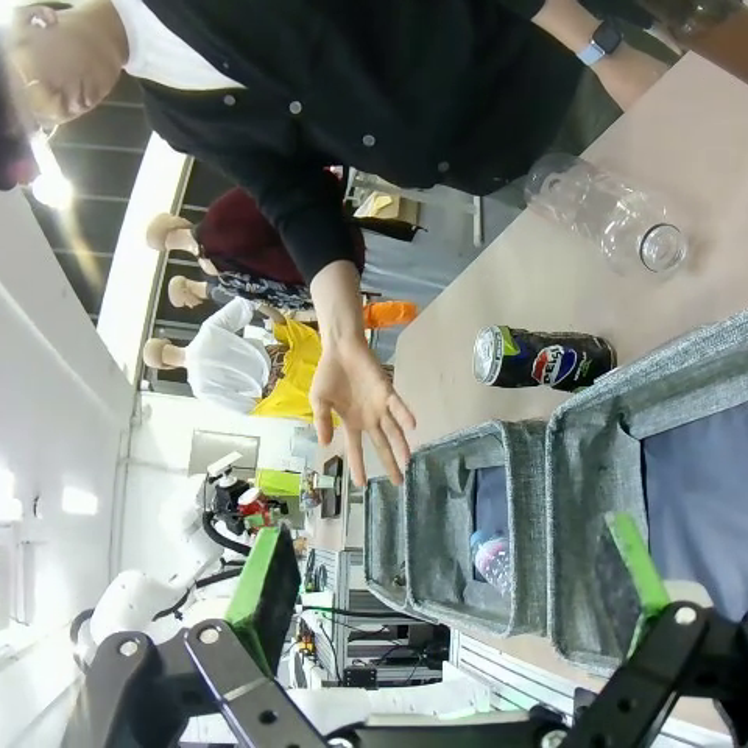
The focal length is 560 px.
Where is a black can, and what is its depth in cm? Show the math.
Location: (566, 362)
Opposite edges: (542, 383), (546, 333)
Span in the image = sqrt((546 - 542)**2 + (383 - 333)**2) = 50 px
Real span ~ 4.7 cm
Depth = focal length * real span / span in the image = 560 * 4.7 / 50 = 52.6 cm
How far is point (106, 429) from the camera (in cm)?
444.8
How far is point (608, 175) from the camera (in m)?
0.565
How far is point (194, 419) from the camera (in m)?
5.674
